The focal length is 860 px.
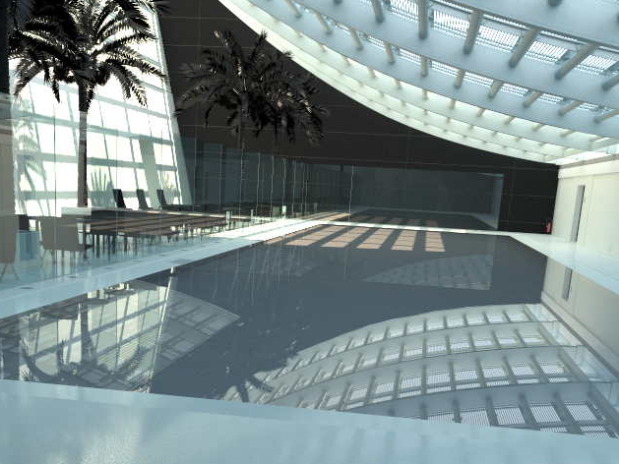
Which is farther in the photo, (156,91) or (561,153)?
(156,91)

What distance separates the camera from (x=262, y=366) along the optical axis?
826 centimetres

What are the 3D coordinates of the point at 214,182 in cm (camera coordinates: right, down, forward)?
(-264, -132, 2448)

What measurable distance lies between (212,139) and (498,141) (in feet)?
49.4

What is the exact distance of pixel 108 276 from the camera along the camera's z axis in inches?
583

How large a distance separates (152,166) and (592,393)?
42.0 feet

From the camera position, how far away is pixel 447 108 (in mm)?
31101

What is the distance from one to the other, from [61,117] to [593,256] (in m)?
19.2

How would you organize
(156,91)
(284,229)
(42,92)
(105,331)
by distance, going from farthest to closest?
(156,91), (284,229), (42,92), (105,331)

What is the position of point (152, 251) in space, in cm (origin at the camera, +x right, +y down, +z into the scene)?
(-345, 41, 1909)

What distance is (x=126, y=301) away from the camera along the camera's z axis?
39.8ft

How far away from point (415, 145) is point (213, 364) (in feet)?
120

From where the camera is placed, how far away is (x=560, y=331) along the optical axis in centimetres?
1174

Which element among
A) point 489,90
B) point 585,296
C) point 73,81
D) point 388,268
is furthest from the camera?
point 73,81

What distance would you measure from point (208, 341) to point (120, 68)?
1779 cm

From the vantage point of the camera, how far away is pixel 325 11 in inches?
763

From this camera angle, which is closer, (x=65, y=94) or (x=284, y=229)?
(x=65, y=94)

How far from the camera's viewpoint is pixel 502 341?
34.8 feet

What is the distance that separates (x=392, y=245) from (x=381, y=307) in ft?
50.3

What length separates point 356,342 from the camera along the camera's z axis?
9.91m

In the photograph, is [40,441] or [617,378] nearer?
[40,441]

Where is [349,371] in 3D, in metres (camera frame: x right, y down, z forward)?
(0.40, 1.33, 8.29)

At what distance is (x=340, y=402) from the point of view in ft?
23.0
